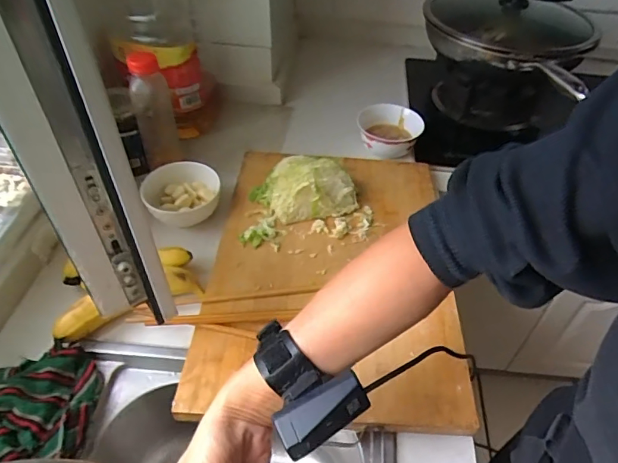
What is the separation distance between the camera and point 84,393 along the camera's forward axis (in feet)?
1.749

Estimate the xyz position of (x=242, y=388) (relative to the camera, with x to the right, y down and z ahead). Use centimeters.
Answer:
(-5.1, 12.1, 35.9)

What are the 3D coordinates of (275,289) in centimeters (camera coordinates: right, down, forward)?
(-4.4, 7.7, 61.7)

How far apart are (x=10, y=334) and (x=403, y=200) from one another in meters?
0.602

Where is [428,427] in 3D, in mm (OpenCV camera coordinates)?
(132, 217, 504)

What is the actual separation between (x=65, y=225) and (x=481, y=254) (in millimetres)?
296

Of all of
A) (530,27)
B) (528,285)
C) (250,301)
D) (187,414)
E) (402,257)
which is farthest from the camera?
(530,27)

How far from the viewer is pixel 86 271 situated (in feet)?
1.271

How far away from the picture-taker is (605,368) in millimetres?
206

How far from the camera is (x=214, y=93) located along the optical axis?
918 millimetres

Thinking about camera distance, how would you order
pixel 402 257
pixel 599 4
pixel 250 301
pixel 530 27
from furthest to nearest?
1. pixel 599 4
2. pixel 530 27
3. pixel 250 301
4. pixel 402 257

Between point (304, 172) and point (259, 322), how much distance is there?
0.245m

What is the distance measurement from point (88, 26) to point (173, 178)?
277 millimetres

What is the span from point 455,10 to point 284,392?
0.839 meters

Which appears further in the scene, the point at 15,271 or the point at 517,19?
the point at 517,19

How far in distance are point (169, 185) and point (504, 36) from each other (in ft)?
2.204

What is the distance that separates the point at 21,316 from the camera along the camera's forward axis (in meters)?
0.658

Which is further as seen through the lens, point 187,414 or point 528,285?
point 187,414

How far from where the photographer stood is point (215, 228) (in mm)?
750

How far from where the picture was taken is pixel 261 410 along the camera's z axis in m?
0.359

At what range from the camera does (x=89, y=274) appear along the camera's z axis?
39.1cm

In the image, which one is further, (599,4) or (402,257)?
(599,4)

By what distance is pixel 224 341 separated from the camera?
565mm
